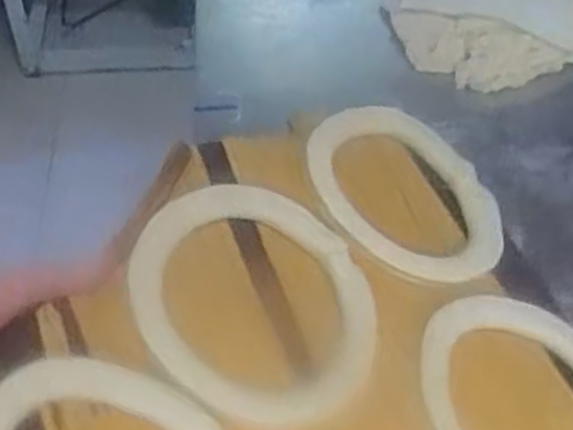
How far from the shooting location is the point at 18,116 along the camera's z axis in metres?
2.10

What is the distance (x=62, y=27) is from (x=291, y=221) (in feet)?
5.94

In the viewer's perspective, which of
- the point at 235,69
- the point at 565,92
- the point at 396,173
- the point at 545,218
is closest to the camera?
the point at 396,173

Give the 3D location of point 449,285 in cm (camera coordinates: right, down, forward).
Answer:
(11.7, 5.1, 61.4)

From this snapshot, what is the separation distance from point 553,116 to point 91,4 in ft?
6.30

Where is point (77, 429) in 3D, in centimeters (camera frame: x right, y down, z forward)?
(-11.2, 11.5, 44.5)

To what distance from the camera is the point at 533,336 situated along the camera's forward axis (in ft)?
1.97

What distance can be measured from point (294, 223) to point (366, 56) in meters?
0.38

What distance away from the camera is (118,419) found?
456 millimetres

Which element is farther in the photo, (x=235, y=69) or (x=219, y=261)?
(x=235, y=69)

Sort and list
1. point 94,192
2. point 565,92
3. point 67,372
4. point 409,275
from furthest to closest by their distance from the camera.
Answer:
point 94,192 > point 565,92 > point 409,275 > point 67,372

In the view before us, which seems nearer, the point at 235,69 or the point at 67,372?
the point at 67,372

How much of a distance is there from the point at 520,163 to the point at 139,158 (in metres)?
1.41

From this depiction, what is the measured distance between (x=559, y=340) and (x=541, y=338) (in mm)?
13

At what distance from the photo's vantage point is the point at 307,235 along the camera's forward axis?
0.58 meters

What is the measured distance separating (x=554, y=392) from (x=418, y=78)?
39.5cm

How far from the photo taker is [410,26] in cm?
86.6

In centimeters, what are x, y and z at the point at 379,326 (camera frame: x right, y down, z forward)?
(6.3, 7.5, 57.3)

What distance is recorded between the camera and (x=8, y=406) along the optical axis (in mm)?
436

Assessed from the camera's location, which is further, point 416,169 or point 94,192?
point 94,192

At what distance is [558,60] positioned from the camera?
2.797ft

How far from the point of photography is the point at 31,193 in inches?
83.56

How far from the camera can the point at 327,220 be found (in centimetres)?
60.4
